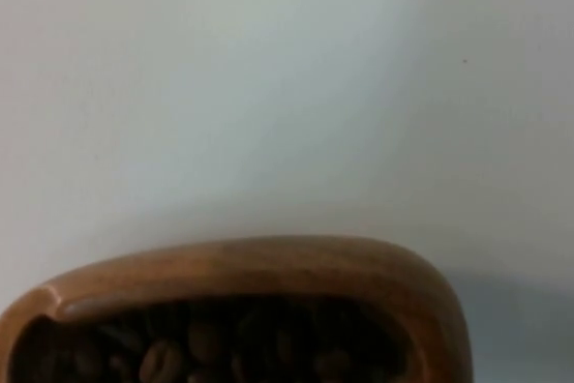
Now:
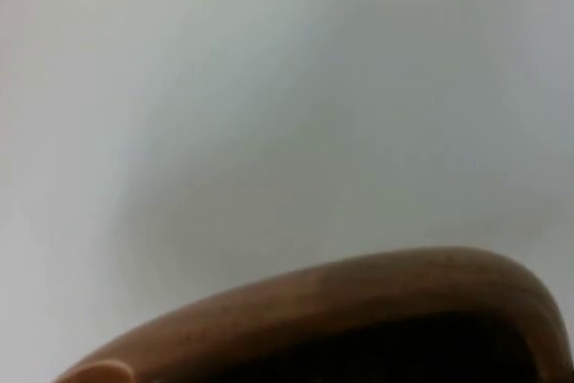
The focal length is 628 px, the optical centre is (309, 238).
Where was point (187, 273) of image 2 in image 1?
hidden
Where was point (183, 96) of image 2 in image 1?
[370, 44]
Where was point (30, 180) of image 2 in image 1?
[188, 164]
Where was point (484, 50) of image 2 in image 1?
out of view
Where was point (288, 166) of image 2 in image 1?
[509, 124]
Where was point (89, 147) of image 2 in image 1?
[256, 118]
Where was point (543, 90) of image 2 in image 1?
out of view
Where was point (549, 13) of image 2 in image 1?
out of view
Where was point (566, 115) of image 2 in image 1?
out of view
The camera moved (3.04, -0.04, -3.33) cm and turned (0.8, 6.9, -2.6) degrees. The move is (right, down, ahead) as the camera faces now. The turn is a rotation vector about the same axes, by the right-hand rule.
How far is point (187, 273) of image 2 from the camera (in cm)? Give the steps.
Match in image 1: hidden, so can't triangulate
Depth by eye ≈ 16.4 cm
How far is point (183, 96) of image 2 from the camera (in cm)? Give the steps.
Match in image 1: (370, 44)
Lens distortion: small
Without the rotation = (370, 44) rotated by (-0.8, -6.9, 2.6) degrees = (303, 56)
Shift in x = 303 - 183 = 120 px
Pixels from centre = 303 - 309 = -6 px
Depth = (focal length × move right - pixels from centre × move ahead) / shift = (628 × 3.04 - (-6) × (-3.33)) / 120 = (1909.12 - 19.98) / 120 = 1889.14 / 120 = 15.7 cm
